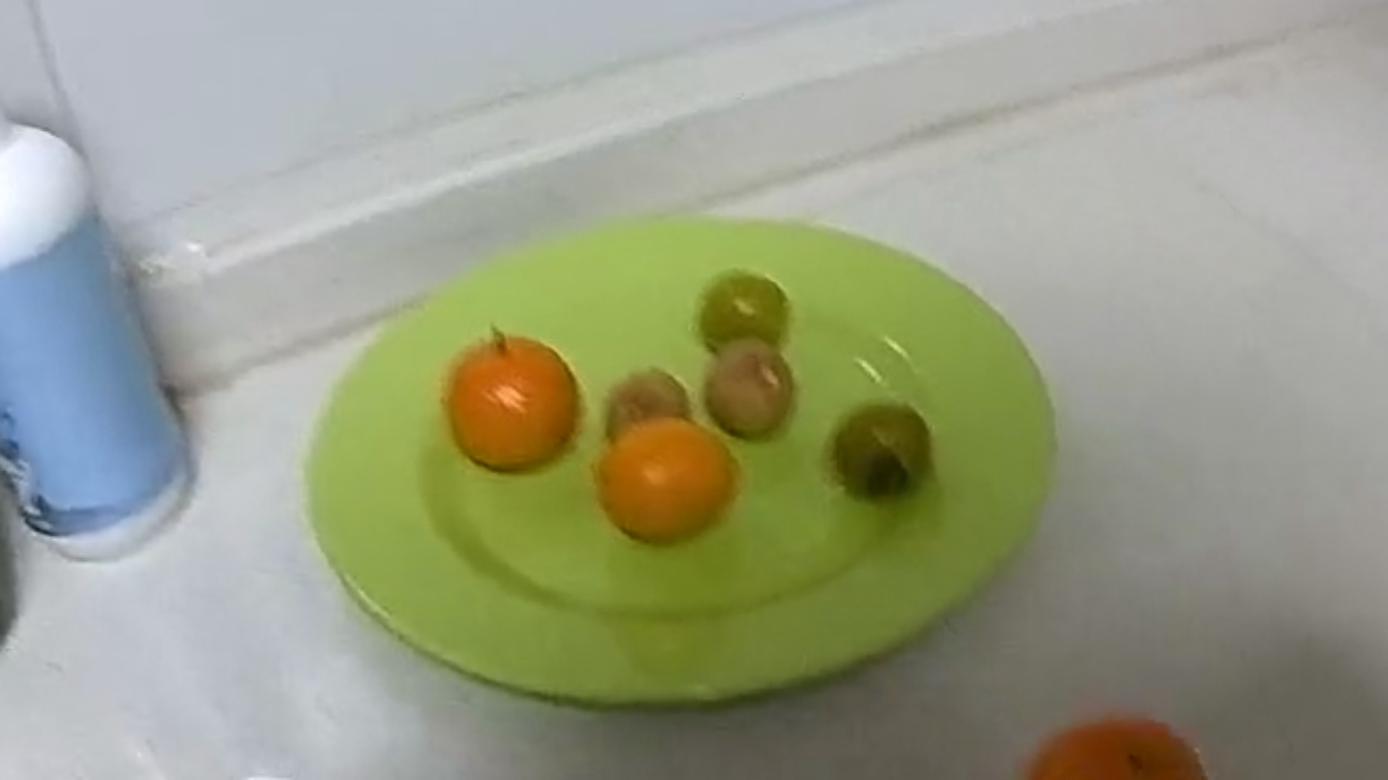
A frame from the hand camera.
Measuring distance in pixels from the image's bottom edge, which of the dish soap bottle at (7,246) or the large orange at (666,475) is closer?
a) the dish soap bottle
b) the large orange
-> b
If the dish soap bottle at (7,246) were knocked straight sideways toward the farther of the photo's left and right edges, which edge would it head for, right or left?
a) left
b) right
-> b
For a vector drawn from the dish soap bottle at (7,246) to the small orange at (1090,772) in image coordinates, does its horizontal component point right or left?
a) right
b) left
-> a
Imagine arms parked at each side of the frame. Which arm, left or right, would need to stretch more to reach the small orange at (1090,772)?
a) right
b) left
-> b
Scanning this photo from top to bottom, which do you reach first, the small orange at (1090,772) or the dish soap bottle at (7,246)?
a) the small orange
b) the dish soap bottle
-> b
